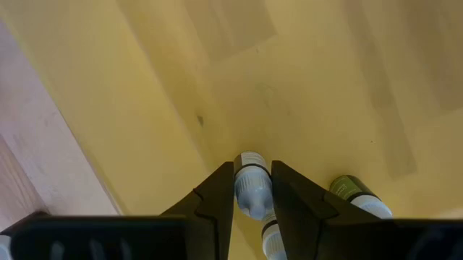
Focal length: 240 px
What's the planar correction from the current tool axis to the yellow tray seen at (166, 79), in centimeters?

5 centimeters to the left and 4 centimeters up.

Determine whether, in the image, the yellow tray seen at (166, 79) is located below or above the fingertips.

Above.

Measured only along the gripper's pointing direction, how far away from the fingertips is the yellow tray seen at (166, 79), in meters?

Approximately 0.04 meters.

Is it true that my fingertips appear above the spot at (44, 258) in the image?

Yes.

